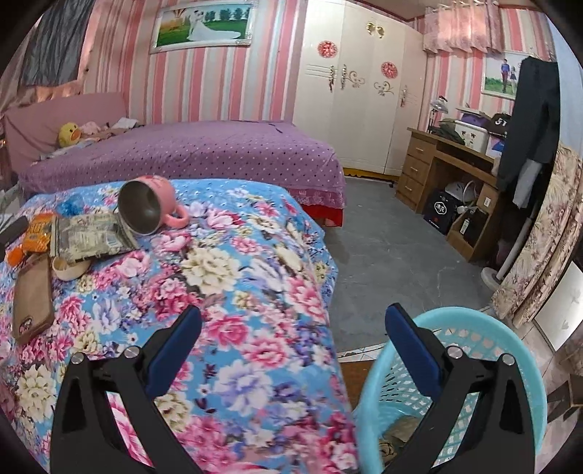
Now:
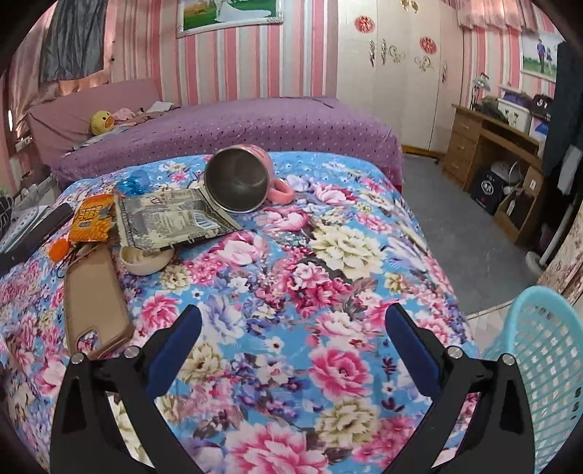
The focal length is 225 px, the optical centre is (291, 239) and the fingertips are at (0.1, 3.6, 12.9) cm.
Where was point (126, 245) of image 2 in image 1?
[54, 256]
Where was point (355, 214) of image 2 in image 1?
[231, 237]
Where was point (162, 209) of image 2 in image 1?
[83, 229]
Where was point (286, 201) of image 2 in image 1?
[180, 225]
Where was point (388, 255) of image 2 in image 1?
[245, 274]
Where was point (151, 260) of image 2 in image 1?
[70, 268]
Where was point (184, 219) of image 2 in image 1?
[98, 238]
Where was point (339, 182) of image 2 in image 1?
[234, 207]
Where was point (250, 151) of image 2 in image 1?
[148, 183]
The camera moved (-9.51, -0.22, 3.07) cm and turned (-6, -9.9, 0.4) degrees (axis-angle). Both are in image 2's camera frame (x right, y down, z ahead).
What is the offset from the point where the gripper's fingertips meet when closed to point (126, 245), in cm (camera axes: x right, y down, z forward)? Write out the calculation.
Same point in image 1: (54, 256)
Lens distortion: too large to triangulate
Depth by eye ≈ 15.3 cm
Right of the camera ≈ -14.0 cm
Down from the camera ≈ 0.5 cm
Offset = (right, down, depth) - fingertips = (-14.0, 0.5, 15.3) - (0.1, 3.6, 12.9) = (-14.1, -3.1, 2.4) cm
Between the fingers? no
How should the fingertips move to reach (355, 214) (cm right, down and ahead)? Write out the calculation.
Same point in image 1: (231, 237)
Lens distortion: small
With the camera's turn undone = (231, 237) rotated by (6, 9.9, -0.4) degrees = (271, 214)
Parallax in x = 271 - 355 = -84 px
Pixels from centre = 271 - 291 = -20 px
Depth = (focal length × move right - pixels from centre × move ahead) / parallax = (225 × (-9.51) - (-20) × 3.07) / (-84) = (-2139.75 - (-61.4)) / (-84) = -2078.35 / (-84) = 24.7 cm
Right of the camera ≈ 7.2 cm
Down from the camera ≈ -2.8 cm
Offset = (right, down, depth) - fingertips = (7.2, -2.8, 24.7) - (0.1, 3.6, 12.9) = (7.1, -6.4, 11.8) cm
Between the fingers? no
